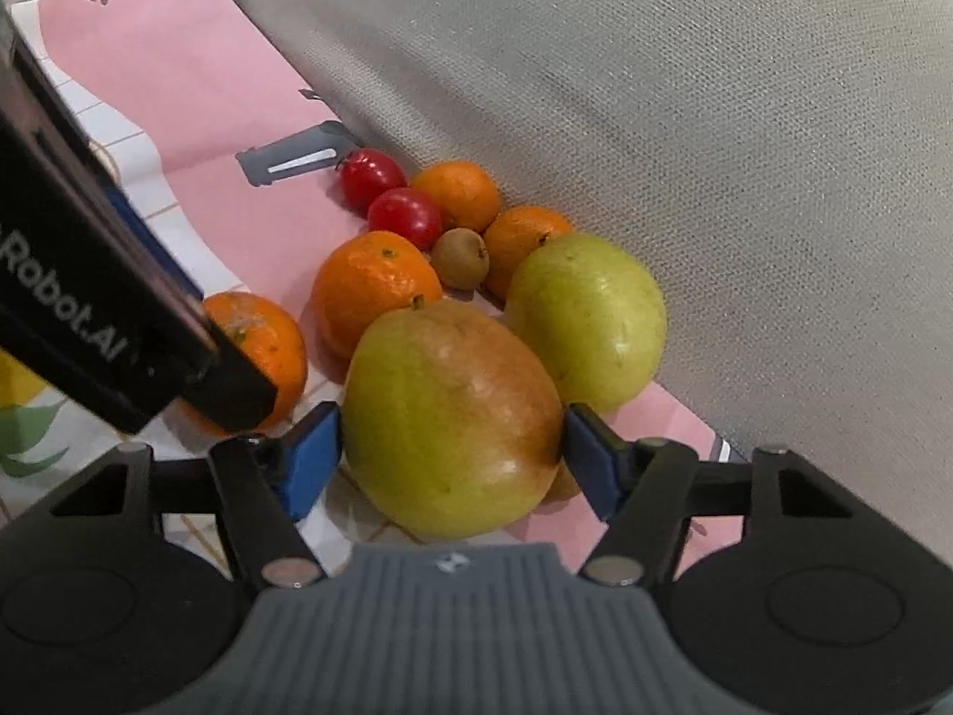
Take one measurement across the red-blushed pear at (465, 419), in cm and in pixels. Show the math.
Real size: about 5.3 cm
Edge pixels: (342, 419), (563, 419)
Size in pixels = 563 - 342 = 221 px
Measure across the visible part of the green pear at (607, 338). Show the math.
Real size: about 6.5 cm
Edge pixels: (541, 246), (644, 389)
Size in pixels = sqrt((644 - 541)^2 + (389 - 246)^2) = 176 px
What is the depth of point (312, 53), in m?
0.313
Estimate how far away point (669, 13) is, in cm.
22.0
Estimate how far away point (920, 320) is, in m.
0.189
